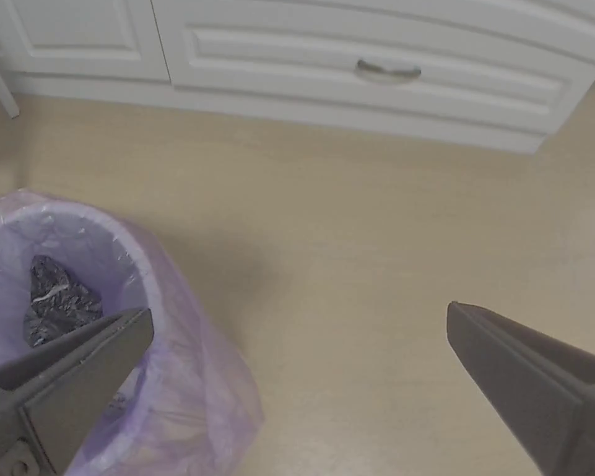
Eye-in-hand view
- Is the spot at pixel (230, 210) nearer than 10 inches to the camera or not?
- No.
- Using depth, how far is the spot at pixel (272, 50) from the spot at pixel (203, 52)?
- Approximately 4.9 inches.
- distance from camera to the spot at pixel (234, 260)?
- Approximately 19.3 inches.
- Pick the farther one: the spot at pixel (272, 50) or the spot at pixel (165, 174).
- The spot at pixel (165, 174).
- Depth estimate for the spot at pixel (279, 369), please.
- Approximately 16.9 inches.
